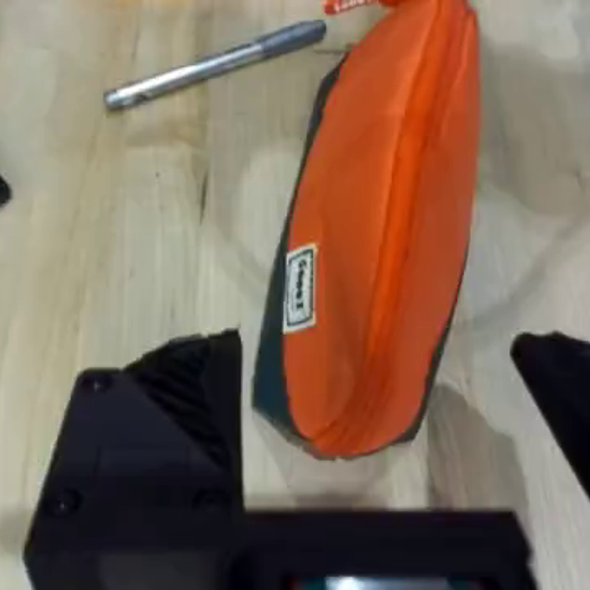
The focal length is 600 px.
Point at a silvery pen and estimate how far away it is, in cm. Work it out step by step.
Location: (213, 66)
Edges: (104, 103), (326, 26)
Span in pixels = √((326 - 104)² + (103 - 26)²) = 235 px
Physical span ≈ 14.2 cm
Distance from the camera = focal length × physical span / span in pixels = 600 × 14.2 / 235 = 36.3 cm
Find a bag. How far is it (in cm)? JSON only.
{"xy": [381, 246], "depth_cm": 21.2}
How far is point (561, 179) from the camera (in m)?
0.335
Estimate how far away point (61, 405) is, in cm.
27.9
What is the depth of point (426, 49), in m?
0.248
